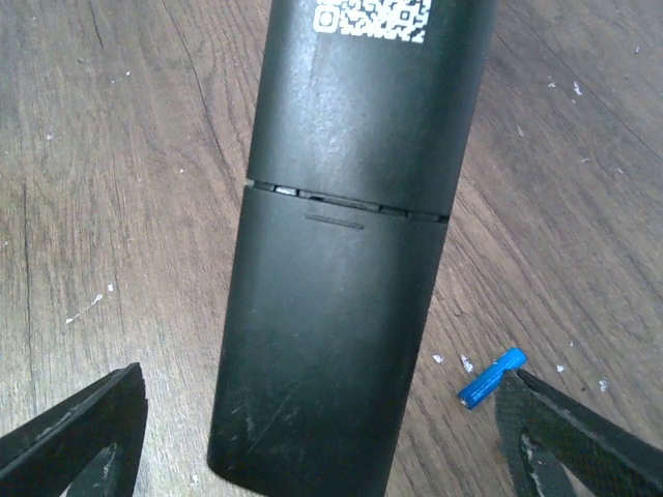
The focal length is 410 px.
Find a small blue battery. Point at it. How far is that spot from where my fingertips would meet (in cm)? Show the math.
Where the fingertips would meet: at (336, 394), depth ≈ 9.5 cm
Small blue battery: at (487, 382), depth ≈ 8.9 cm
Ahead = object depth - fingertip depth = 8.9 - 9.5 = -0.6 cm
Right of the fingertips ≈ 3.3 cm
Down from the fingertips ≈ -0.5 cm
Distance = sqrt(ahead^2 + right^2 + down^2) = sqrt((-0.6)^2 + 3.3^2 + (-0.5)^2) = 3.4 cm
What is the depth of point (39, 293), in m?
0.246
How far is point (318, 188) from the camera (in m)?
0.072
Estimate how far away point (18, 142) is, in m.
0.297
